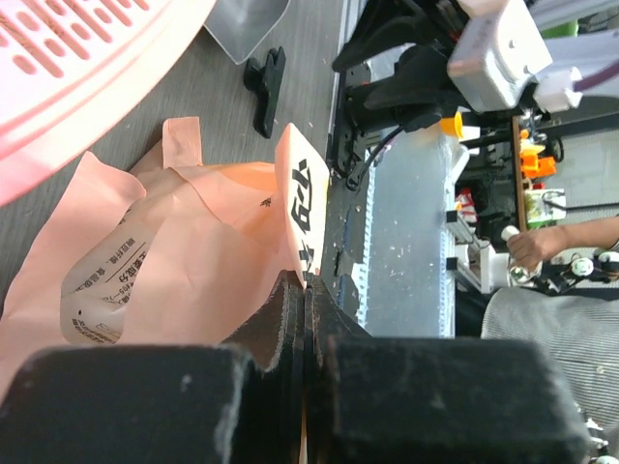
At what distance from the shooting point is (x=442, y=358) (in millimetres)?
34

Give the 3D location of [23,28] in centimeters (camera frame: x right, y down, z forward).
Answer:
(-9.4, -6.8, 12.4)

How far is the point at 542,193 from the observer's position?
2706 mm

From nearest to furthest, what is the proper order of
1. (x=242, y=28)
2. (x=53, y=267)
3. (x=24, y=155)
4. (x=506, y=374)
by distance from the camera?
(x=506, y=374)
(x=24, y=155)
(x=53, y=267)
(x=242, y=28)

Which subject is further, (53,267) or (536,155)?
(536,155)

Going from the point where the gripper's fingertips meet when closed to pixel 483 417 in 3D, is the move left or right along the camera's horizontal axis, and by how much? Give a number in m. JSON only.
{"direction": "right", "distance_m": 0.017}

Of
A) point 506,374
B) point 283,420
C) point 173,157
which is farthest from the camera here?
point 173,157

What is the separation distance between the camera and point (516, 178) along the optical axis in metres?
2.719

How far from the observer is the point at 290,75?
41.6cm

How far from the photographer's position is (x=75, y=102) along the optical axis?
5.35 inches

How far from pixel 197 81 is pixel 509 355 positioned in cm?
32.1

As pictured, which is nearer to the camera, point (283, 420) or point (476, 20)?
point (283, 420)

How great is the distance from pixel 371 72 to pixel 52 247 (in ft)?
1.715

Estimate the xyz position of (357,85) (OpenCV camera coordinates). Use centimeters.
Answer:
(6.6, -20.8, 53.1)

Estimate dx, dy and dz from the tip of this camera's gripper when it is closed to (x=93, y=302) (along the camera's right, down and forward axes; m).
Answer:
(-0.101, 0.015, 0.033)

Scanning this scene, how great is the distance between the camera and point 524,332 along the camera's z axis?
877 mm

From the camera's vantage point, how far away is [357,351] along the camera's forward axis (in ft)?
0.112

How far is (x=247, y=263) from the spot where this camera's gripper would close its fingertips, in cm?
2.3

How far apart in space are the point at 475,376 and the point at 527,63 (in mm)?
235

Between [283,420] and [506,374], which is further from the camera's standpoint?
[283,420]

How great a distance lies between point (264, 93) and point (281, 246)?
25.9cm

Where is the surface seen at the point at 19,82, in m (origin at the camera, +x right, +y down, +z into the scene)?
(-0.092, -0.048, 0.119)

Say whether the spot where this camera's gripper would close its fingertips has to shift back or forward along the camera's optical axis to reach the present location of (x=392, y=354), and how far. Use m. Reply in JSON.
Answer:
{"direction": "back", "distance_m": 0.115}

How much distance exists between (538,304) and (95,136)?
3.344 ft

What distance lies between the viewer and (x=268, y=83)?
358 mm

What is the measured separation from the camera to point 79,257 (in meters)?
0.210

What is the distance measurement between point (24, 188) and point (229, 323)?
8.3 cm
